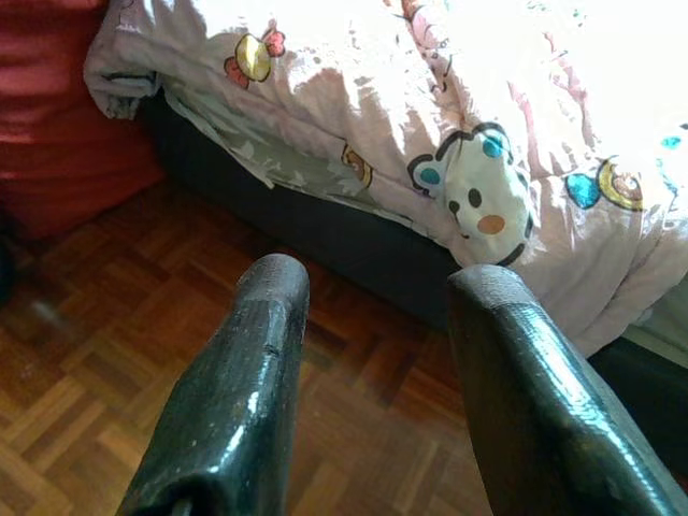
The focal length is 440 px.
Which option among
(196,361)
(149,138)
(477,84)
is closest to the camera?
(196,361)

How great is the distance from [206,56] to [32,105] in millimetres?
353

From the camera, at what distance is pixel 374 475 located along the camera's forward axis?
0.738 m

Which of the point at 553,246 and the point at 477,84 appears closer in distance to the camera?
the point at 553,246

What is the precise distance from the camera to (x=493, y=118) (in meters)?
0.562

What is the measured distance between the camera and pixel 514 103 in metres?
0.638

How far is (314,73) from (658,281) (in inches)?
20.93

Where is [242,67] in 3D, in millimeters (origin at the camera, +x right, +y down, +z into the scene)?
(-158, -290, 653)

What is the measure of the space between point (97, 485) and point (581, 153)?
866 millimetres

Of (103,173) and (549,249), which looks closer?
(549,249)

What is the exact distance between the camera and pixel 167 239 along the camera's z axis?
3.130 feet

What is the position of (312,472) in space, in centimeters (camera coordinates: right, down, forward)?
(-5.7, 36.2, 72.8)

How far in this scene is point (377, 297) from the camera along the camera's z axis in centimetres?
92.4

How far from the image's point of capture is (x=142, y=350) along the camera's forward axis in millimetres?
812

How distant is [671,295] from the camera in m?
0.557

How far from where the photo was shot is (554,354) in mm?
62

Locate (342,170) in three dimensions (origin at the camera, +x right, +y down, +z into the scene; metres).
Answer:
(-0.006, -0.137, 0.675)

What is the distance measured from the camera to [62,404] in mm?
744

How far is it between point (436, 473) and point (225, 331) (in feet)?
2.610

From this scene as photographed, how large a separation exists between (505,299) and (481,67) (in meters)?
0.647

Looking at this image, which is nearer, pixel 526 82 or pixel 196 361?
pixel 196 361

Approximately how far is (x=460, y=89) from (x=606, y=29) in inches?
15.47

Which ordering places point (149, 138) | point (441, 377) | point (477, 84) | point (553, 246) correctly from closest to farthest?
point (553, 246) → point (477, 84) → point (441, 377) → point (149, 138)
